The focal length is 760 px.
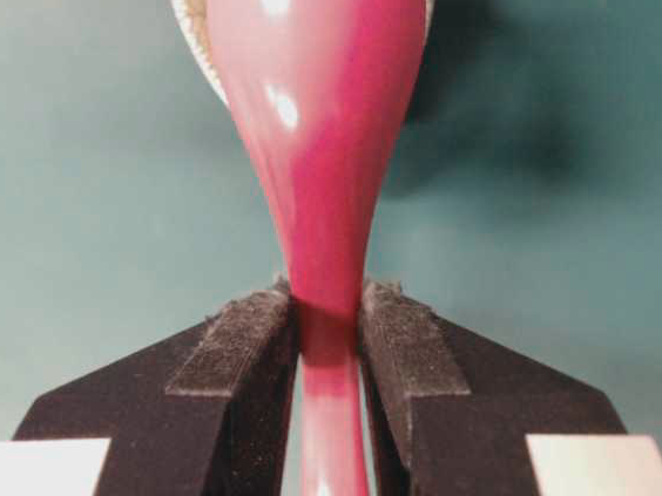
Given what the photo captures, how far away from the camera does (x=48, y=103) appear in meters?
0.22

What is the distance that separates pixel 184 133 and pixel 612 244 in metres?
0.12

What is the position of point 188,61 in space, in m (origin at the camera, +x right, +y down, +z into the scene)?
(-0.040, -0.052, 0.215)

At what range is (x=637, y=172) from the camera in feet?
0.68

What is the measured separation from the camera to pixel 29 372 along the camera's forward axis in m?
0.23

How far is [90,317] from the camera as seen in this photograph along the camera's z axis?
229mm

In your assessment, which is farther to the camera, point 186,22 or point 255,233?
point 255,233

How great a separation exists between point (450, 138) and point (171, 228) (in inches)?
3.29

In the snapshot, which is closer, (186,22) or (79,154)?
(186,22)

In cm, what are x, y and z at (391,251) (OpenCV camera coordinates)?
(1.7, 0.1, 21.7)

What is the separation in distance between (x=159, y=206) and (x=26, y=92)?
0.05m

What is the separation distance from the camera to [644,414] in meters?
0.22

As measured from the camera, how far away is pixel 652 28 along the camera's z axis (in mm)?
202

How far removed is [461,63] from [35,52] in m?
0.12

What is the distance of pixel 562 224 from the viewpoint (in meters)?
0.21

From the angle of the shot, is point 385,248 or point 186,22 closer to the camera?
point 186,22

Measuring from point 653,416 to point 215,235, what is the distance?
0.14 metres

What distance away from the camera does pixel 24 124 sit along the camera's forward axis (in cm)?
22.2

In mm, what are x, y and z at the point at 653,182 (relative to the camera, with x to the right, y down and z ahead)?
(88, -18, 207)

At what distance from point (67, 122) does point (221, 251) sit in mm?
58

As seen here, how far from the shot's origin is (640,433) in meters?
0.22
